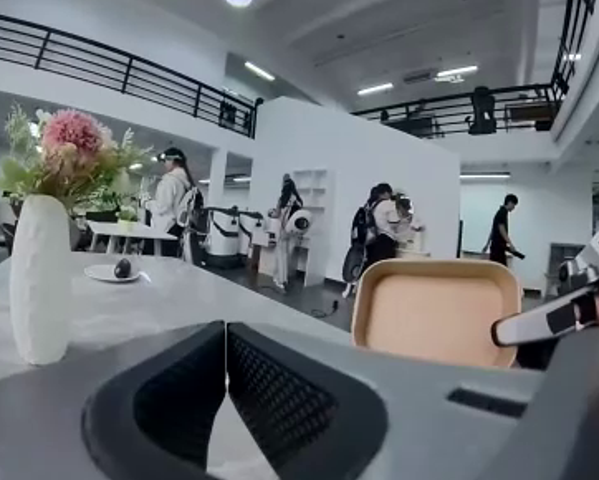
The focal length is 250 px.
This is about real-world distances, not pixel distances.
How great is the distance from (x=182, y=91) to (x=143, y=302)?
475.6 centimetres

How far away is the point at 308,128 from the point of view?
167.14 inches

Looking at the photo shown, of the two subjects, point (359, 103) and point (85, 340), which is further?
point (359, 103)

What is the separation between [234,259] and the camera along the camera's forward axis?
413.0 centimetres

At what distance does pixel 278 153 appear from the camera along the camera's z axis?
15.136 feet

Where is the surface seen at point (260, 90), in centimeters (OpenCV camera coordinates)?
(-94.6, -438.9, 651.3)

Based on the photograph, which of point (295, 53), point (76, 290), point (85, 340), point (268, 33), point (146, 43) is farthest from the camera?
point (295, 53)

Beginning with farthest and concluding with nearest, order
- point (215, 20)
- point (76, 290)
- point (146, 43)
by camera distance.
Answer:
point (215, 20) → point (146, 43) → point (76, 290)

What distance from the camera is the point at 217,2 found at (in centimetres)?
376.4

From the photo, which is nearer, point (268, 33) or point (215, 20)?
point (215, 20)

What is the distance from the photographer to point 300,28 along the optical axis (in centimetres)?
507.7

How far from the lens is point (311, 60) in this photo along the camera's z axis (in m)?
6.34

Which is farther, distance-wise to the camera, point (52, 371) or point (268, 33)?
point (268, 33)

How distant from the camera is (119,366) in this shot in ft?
0.79

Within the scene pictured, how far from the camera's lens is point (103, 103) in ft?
8.39

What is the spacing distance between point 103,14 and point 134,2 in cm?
69.3

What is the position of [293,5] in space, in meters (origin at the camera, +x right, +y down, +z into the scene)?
(0.244, -5.250, 4.346)

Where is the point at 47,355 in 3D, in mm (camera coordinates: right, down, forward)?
(-264, 146, 179)

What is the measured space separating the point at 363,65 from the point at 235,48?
3917mm

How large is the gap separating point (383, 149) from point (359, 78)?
16.534ft

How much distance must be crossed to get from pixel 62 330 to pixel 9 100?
15.052 feet

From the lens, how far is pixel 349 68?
6576 millimetres

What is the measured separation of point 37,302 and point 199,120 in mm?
4637
